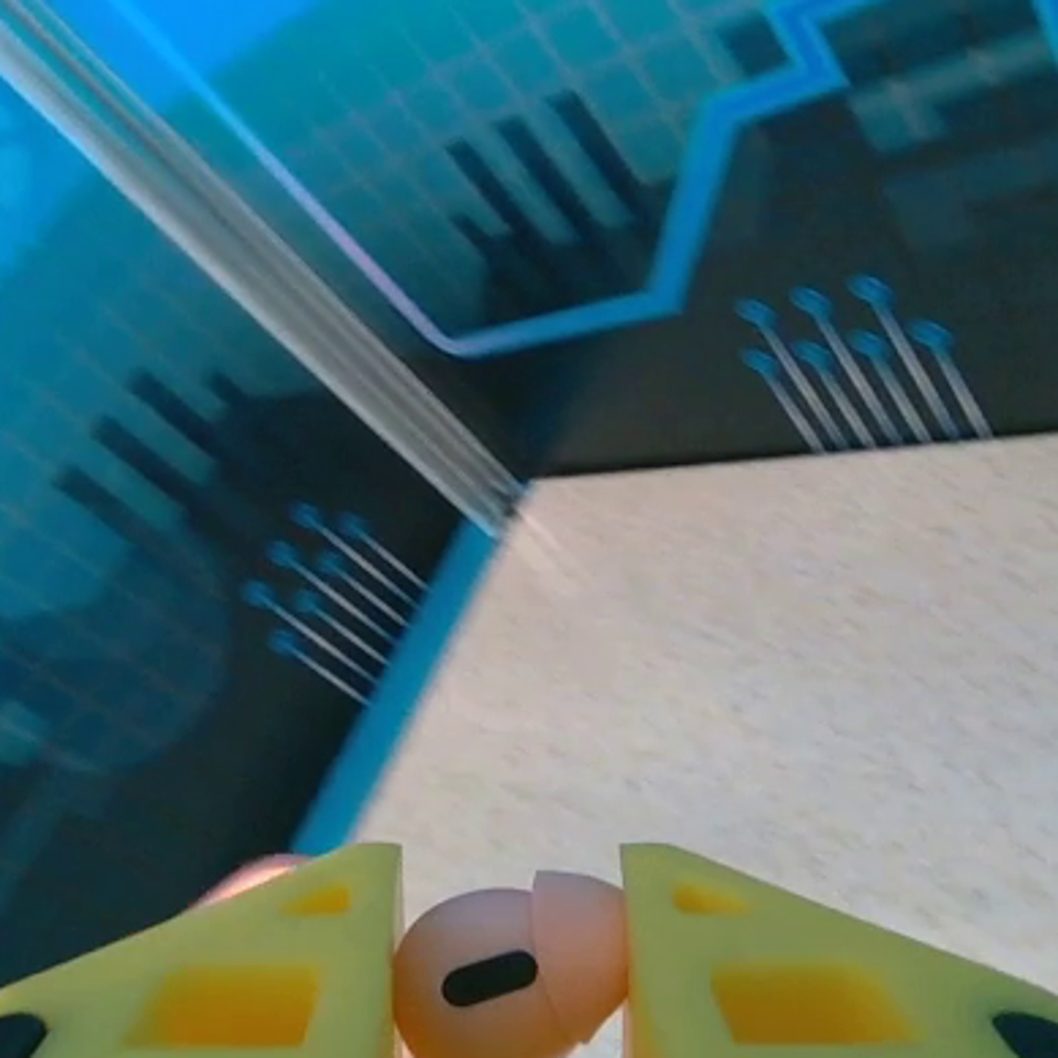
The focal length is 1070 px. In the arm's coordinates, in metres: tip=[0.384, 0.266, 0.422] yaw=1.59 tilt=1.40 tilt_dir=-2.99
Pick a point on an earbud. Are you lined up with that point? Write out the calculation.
Earbud: pixel (493, 985)
Spot straight below the gripper: (512, 901)
Gap right in the picture ≈ 0.002 m
Gap up in the picture ≈ -0.010 m
Picture right, in the arm's axes = (cos(yaw), sin(yaw)) = (cos(1.59), sin(1.59)) = (-0.019, 1.000)
Picture up, in the arm's axes = (-sin(yaw), cos(yaw)) = (-1.000, -0.019)
Move = gap right * picture right + gap up * picture up = 0.002 * (-0.019, 1.000) + (-0.010) * (-1.000, -0.019) = (0.010, 0.002) m
Target = tip + move = (0.384, 0.266) + (0.010, 0.002) = (0.394, 0.268) m
Distance to move = sqrt(0.010^2 + 0.002^2) = 0.010 m
Lined up (within 0.02 m)? 0.010 < 0.02, so yes
